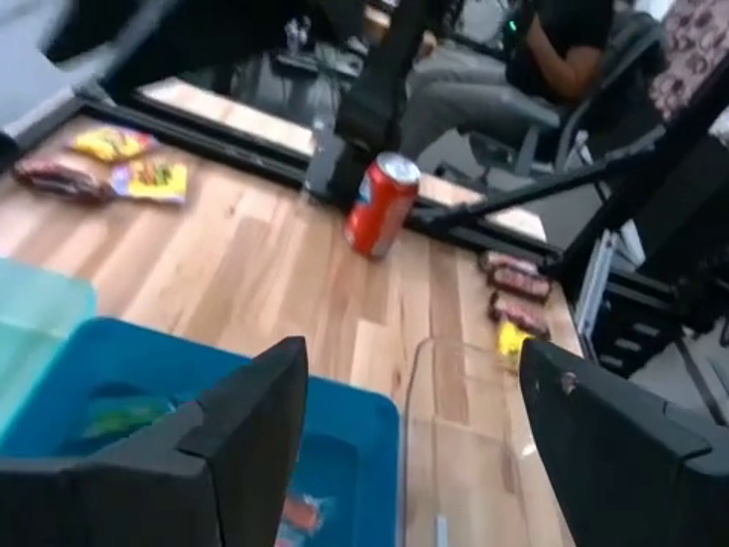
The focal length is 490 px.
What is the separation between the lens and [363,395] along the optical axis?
409mm

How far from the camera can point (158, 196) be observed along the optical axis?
0.58m

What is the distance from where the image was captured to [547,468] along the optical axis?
0.304 ft

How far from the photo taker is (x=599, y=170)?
0.64 meters

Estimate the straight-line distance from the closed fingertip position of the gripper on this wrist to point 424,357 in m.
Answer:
0.45

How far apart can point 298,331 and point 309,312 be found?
1.26 inches

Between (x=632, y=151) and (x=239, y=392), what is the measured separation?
0.68m

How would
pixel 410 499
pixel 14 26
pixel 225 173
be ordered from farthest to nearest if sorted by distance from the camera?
pixel 14 26
pixel 225 173
pixel 410 499

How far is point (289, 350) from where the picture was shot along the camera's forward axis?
0.315ft

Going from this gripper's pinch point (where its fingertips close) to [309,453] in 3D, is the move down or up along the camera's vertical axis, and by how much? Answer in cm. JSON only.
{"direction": "down", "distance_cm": 13.4}

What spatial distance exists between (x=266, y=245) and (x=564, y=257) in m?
0.44

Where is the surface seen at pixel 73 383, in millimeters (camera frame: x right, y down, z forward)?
(-216, 82, 367)

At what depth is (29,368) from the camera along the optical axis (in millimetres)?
396

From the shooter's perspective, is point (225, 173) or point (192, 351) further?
point (225, 173)

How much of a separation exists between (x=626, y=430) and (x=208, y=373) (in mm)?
376

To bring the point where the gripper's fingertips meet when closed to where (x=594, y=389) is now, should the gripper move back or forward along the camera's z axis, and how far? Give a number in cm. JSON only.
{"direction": "back", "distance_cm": 3.1}

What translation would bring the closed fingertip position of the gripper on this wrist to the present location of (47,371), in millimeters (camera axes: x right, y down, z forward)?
(-224, 45, 220)

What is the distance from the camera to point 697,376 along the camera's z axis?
2.23 m

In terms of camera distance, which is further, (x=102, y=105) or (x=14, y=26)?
(x=14, y=26)

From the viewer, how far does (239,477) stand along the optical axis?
0.07 meters

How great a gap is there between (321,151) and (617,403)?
711mm

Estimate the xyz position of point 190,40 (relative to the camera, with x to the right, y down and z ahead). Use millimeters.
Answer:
(-74, -100, 211)

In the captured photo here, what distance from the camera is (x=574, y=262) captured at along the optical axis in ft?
2.39

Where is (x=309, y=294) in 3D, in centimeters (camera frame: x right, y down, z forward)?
(-6.3, 2.4, 56.2)

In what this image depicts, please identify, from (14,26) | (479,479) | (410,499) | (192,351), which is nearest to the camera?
(192,351)

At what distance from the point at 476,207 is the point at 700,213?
73.47 inches

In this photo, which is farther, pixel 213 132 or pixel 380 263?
pixel 213 132
